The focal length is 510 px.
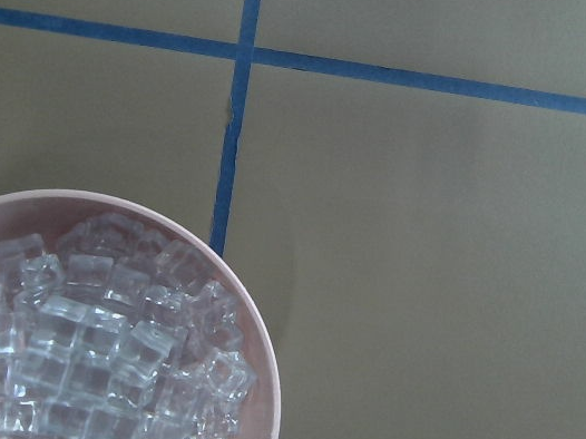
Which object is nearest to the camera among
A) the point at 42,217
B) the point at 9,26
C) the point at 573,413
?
the point at 42,217

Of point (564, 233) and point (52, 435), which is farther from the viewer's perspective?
point (564, 233)

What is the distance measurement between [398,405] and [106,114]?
26.8 cm

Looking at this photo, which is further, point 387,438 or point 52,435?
point 387,438

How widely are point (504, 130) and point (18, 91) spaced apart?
0.312 metres

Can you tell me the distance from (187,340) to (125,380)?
0.038 m

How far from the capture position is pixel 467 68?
0.332m

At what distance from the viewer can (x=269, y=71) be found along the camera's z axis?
12.95 inches

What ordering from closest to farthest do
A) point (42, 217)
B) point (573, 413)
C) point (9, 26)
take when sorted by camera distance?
point (42, 217) → point (9, 26) → point (573, 413)

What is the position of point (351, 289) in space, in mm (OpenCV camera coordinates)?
(38, 46, 338)

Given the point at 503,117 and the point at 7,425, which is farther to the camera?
the point at 503,117

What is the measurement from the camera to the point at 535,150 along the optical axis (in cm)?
33.6

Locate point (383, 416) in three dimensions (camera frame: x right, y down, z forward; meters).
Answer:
(0.060, 0.131, 0.343)

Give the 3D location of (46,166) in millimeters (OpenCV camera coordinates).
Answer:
(-157, -34, 329)

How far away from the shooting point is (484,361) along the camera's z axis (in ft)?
1.126

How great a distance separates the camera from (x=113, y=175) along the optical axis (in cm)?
33.0

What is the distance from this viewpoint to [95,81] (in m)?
0.327

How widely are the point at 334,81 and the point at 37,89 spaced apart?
18.8 centimetres

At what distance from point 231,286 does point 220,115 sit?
12.5cm

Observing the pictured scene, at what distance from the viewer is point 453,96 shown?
0.333 m

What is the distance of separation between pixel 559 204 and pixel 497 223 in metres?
0.044

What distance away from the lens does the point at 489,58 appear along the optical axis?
33.2 cm

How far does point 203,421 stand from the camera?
0.292m
